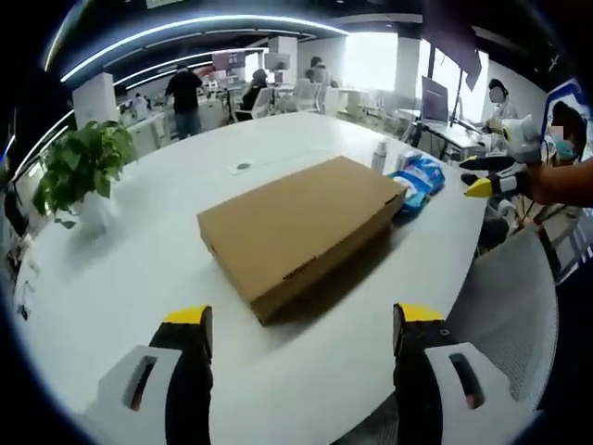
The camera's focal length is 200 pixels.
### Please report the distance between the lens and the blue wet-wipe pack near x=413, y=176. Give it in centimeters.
45.1 centimeters.

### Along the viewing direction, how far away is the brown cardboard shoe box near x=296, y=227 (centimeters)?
23.0 centimeters.

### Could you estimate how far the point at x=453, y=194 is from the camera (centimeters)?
47.2 centimeters.

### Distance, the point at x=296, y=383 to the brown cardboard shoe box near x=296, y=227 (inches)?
7.5 inches.

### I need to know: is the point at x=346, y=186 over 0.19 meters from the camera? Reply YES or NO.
YES.

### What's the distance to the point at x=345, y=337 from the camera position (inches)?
8.4 inches.

